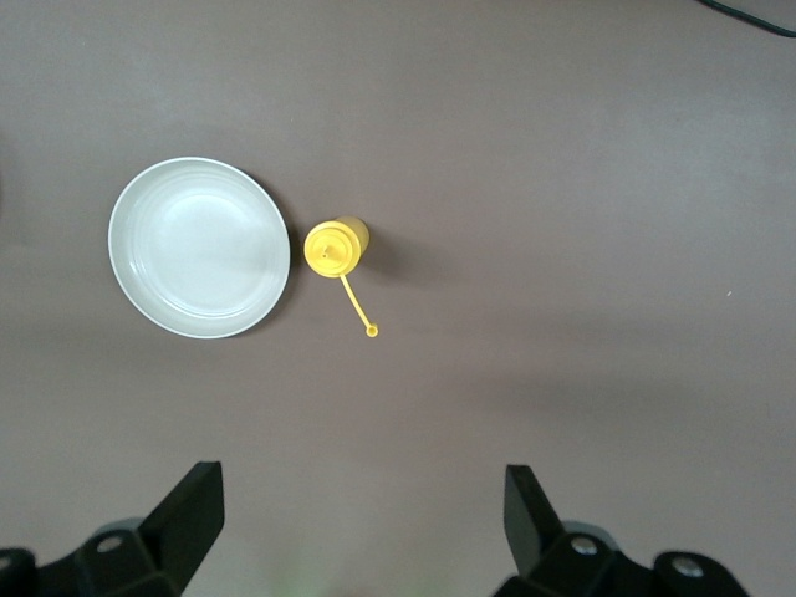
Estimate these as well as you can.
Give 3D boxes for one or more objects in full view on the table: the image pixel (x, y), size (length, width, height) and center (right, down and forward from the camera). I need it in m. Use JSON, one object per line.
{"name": "yellow squeeze bottle", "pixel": [333, 248], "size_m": [0.096, 0.049, 0.153], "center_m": [-0.047, -0.032, 0.474]}
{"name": "white plate", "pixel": [198, 246], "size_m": [0.193, 0.192, 0.020], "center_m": [-0.219, -0.054, 0.539]}

